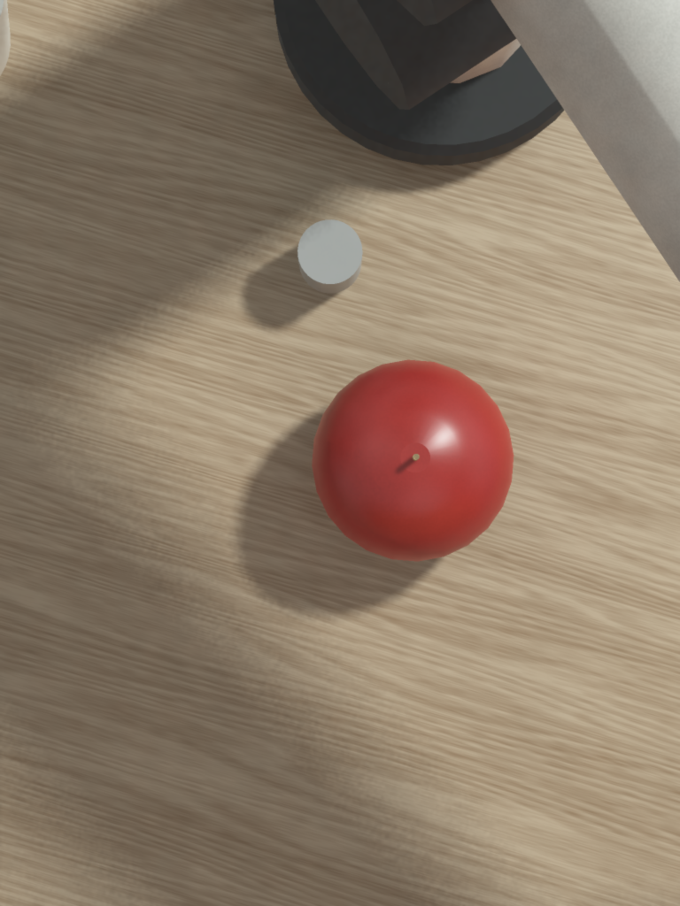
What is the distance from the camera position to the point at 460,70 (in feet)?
2.933

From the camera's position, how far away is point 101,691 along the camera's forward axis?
1071mm

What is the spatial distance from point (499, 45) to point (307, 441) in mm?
240

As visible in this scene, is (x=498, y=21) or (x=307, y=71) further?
(x=307, y=71)

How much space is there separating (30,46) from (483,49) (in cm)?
26.9

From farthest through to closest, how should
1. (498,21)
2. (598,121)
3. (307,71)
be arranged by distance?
(307,71) > (498,21) > (598,121)

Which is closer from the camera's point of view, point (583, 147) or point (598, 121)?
point (598, 121)

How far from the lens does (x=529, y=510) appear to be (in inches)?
42.30

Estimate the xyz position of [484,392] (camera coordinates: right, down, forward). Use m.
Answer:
(0.060, -0.025, 1.029)

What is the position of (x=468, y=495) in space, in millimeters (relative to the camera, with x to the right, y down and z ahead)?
(52, 17, 1005)

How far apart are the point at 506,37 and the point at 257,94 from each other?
212 millimetres

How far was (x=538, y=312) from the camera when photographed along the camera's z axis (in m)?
1.078

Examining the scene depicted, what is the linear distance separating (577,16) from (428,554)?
1.171 feet

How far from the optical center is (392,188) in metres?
1.079

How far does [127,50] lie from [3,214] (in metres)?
0.089

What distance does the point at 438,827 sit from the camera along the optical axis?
3.509 feet

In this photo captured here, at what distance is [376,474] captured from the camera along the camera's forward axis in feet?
3.280

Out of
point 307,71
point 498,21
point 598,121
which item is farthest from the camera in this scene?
point 307,71

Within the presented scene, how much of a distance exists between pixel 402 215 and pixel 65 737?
0.268 m

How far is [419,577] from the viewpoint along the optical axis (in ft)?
3.521

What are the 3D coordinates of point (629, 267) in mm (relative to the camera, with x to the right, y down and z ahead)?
(126, -80, 1078)

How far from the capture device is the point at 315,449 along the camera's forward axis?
102.7 cm
